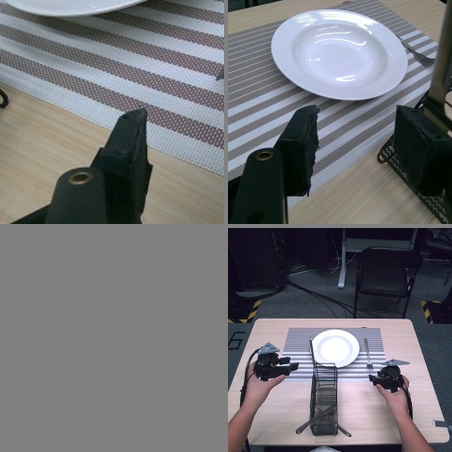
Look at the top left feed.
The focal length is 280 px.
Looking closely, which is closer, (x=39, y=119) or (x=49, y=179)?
(x=49, y=179)

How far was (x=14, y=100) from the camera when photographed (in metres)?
0.22

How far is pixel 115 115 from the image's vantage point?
0.598 feet

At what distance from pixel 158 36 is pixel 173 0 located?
0.04 meters

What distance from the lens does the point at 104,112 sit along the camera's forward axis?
18.7 centimetres

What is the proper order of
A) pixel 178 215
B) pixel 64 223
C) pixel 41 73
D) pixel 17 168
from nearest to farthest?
pixel 64 223 < pixel 178 215 < pixel 17 168 < pixel 41 73

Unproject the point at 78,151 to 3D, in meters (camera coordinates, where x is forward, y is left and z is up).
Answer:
(0.179, 0.019, -0.024)

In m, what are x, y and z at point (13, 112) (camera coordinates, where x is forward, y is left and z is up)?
(0.213, 0.067, 0.000)

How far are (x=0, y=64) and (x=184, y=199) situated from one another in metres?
0.18

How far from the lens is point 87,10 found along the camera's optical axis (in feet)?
0.60

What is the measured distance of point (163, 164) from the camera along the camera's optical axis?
15.6 cm

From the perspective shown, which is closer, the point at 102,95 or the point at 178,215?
the point at 178,215

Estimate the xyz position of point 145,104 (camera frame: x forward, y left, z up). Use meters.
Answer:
(0.179, -0.022, 0.005)

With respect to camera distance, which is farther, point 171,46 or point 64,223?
point 171,46

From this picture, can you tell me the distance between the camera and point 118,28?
0.727ft

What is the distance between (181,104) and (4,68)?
14.6cm

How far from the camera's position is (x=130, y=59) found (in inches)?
7.96

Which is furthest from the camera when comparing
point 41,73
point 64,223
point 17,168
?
point 41,73

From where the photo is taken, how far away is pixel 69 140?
0.608ft

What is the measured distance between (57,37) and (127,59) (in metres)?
0.07

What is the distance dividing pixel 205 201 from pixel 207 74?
8.1 cm

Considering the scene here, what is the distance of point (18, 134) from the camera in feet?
0.66

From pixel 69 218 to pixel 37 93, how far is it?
0.541 ft
